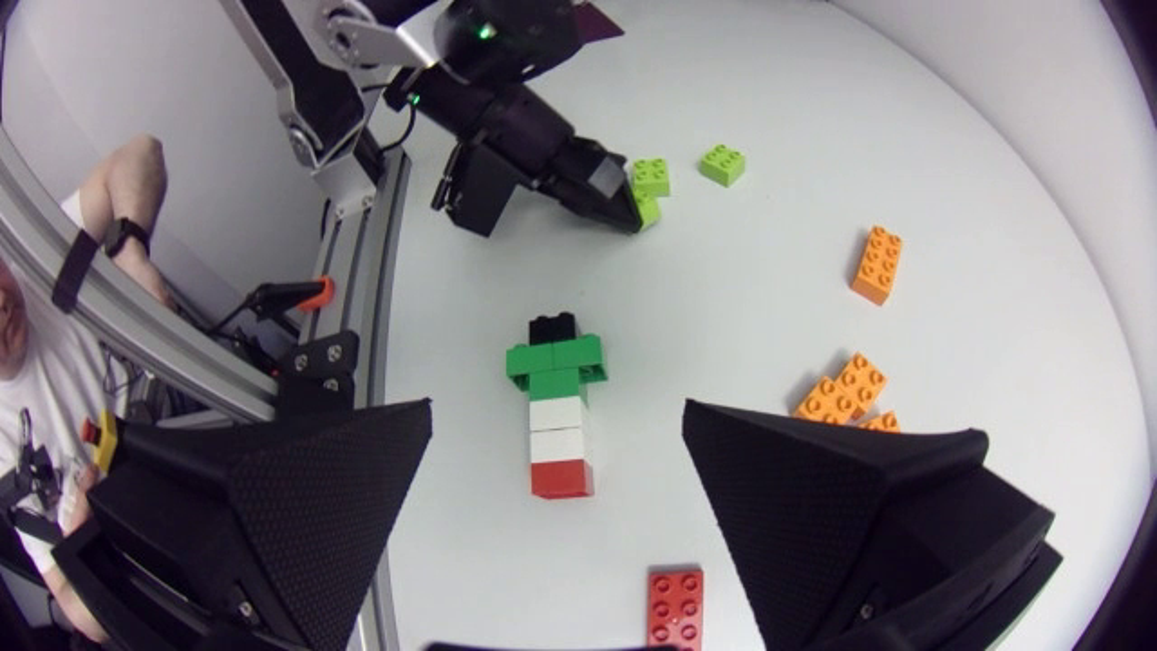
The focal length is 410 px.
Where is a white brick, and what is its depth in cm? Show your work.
Pixel: (561, 413)
Opposite edges: (531, 415), (585, 411)
Apparent size = sqrt((585 - 531)^2 + (415 - 411)^2) = 54 px
True size: about 3.3 cm
Distance from the camera = focal length * true size / apparent size = 410 * 3.3 / 54 = 25.1 cm
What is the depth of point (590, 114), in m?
0.449
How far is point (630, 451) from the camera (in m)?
0.248
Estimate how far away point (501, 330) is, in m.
0.318
